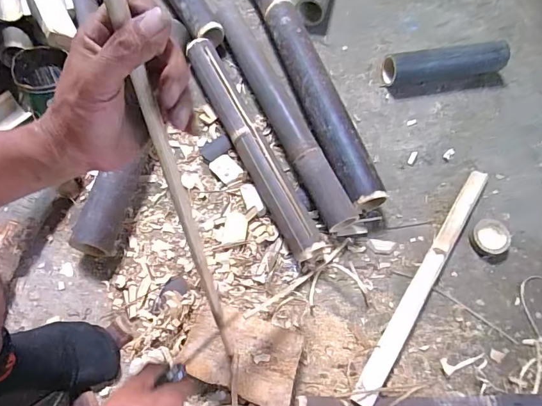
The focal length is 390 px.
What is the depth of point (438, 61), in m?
0.77
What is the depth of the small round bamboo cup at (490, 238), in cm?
68.7
